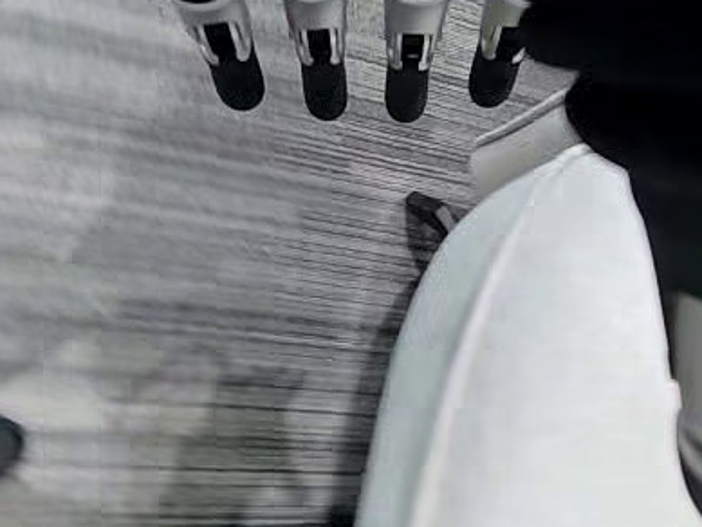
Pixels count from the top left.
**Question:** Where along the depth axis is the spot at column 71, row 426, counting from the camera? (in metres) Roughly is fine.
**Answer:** Maybe 0.56 m.

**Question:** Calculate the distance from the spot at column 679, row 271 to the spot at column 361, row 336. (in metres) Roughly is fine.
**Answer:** They're about 0.57 m apart.

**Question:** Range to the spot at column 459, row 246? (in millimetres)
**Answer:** 381 mm from the camera.

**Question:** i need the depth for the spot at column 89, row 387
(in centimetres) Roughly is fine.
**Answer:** Somewhere near 56 cm.

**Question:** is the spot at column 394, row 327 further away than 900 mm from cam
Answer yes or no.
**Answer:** No

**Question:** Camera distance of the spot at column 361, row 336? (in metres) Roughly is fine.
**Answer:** I'd say 0.63 m.

